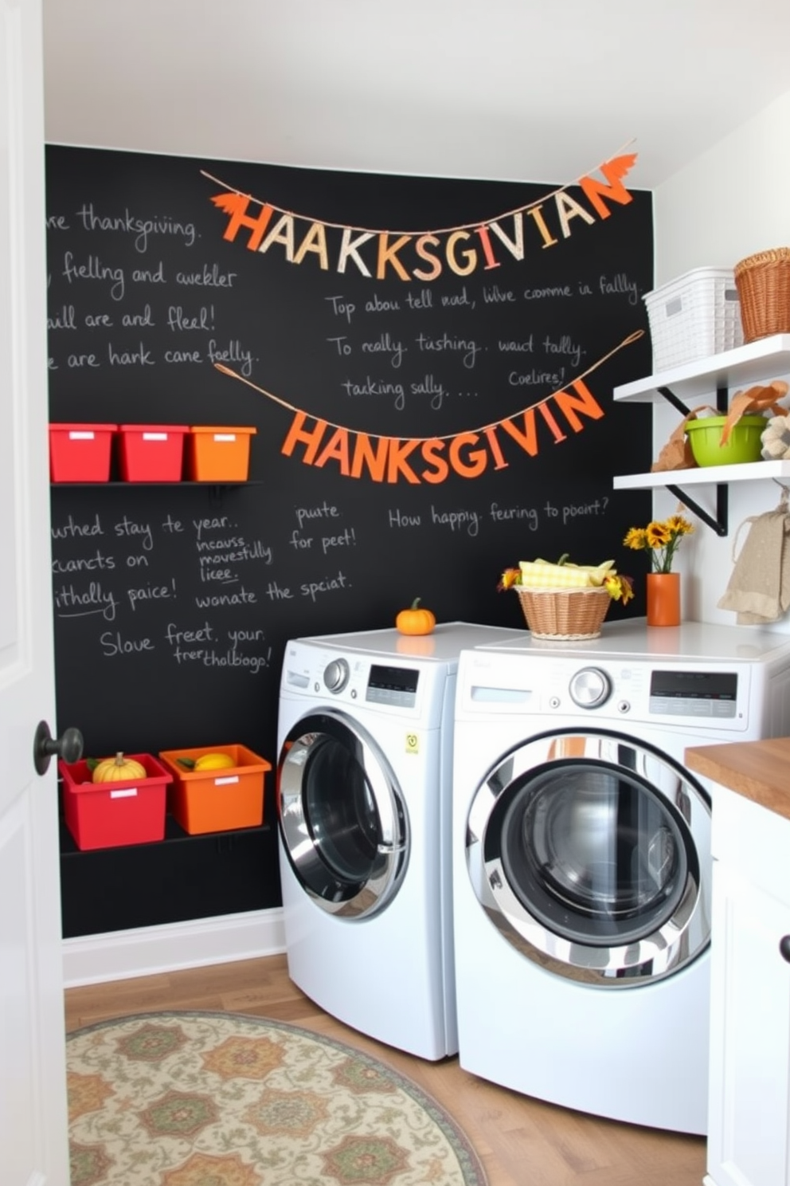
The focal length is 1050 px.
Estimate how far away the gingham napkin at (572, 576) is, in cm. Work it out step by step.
Edges: (520, 572), (615, 572)
Actual span ≈ 24.3 cm
Span in the image = 615 − 520 = 95 px
Distance from the camera = focal length × actual span / span in the image = 1050 × 24.3 / 95 = 268.6 cm
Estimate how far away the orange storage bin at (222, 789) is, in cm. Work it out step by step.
Edges: (164, 766), (271, 766)
Actual span ≈ 29.3 cm
Span in the image = 271 − 164 = 107 px
Distance from the camera = focal length × actual span / span in the image = 1050 × 29.3 / 107 = 287.5 cm
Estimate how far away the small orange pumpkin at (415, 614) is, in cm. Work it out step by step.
Edges: (394, 622), (436, 622)
Actual span ≈ 11.7 cm
Span in the image = 436 − 394 = 42 px
Distance from the camera = focal length × actual span / span in the image = 1050 × 11.7 / 42 = 292.5 cm
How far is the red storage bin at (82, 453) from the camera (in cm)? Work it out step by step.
Edges: (49, 452), (112, 452)
Actual span ≈ 16.6 cm
Span in the image = 112 − 49 = 63 px
Distance from the camera = focal length × actual span / span in the image = 1050 × 16.6 / 63 = 276.7 cm
